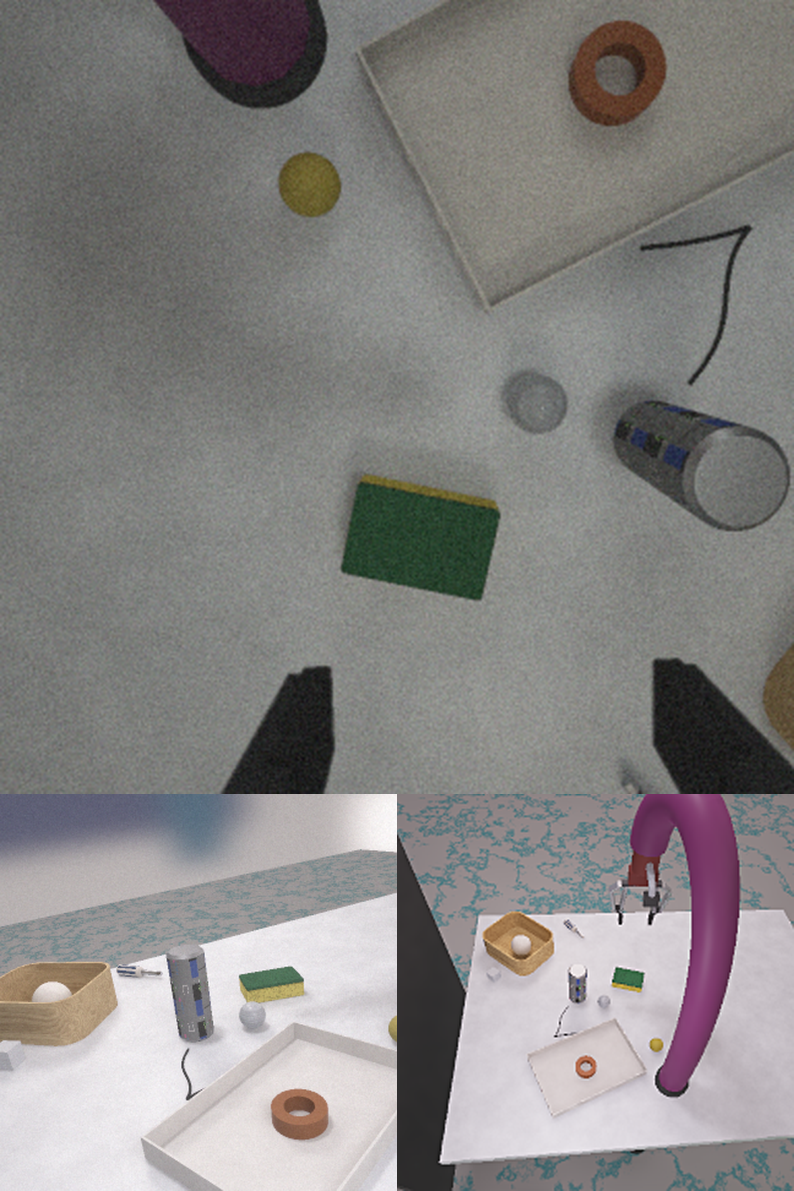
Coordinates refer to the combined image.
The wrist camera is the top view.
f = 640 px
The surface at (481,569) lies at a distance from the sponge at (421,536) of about 5 cm.
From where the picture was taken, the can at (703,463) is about 30 cm away.
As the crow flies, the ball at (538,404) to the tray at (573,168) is 16 cm.
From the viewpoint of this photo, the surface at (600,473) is 44 cm away.
